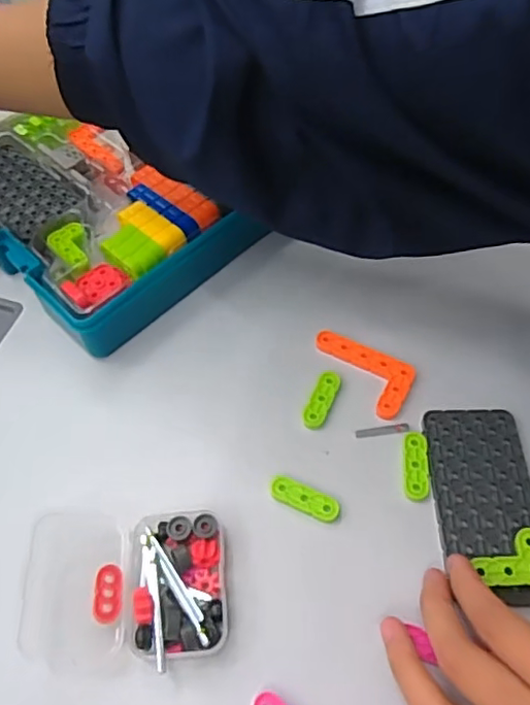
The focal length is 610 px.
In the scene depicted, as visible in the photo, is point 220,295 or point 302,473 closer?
point 302,473

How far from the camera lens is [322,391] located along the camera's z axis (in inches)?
14.08

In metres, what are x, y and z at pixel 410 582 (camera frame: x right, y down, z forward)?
(0.071, 0.112, 0.303)

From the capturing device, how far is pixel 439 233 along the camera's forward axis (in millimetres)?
330

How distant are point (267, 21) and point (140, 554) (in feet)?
0.84

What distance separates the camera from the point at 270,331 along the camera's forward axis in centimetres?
38.8

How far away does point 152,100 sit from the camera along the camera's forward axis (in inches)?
11.19

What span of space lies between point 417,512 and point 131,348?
19.5cm

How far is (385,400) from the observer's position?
353 millimetres

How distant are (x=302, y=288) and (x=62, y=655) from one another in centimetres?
24.5

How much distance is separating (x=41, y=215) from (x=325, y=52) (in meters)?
0.24

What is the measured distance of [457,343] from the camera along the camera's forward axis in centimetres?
37.8

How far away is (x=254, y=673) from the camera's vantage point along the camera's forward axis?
0.934ft

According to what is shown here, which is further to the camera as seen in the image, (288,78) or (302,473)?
(302,473)

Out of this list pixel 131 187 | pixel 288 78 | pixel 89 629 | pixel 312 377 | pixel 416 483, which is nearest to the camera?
pixel 288 78

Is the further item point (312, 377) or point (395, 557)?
point (312, 377)

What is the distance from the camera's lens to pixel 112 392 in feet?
1.21

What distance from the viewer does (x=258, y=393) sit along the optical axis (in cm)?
36.6

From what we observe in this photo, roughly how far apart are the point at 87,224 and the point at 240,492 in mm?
203

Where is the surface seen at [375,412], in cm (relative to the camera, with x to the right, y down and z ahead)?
(6.4, 3.4, 35.2)

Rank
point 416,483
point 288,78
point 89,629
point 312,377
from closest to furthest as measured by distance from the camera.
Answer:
point 288,78 → point 89,629 → point 416,483 → point 312,377

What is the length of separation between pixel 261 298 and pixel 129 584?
0.626ft

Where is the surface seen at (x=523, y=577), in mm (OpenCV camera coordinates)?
(120, 105, 291)
